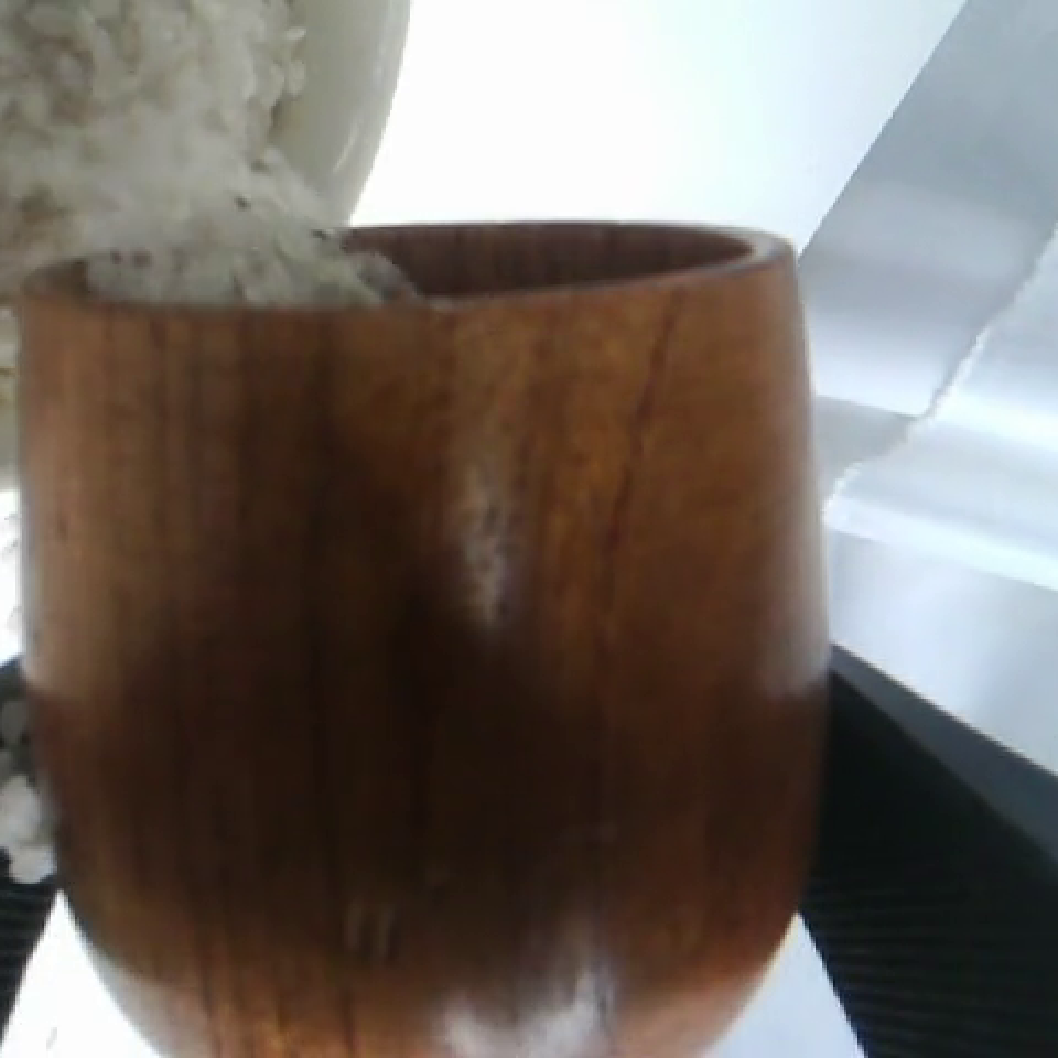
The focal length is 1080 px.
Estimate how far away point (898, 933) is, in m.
0.092
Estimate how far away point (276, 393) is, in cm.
6.6
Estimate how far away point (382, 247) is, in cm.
12.0
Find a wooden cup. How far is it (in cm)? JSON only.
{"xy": [426, 662], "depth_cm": 7.0}
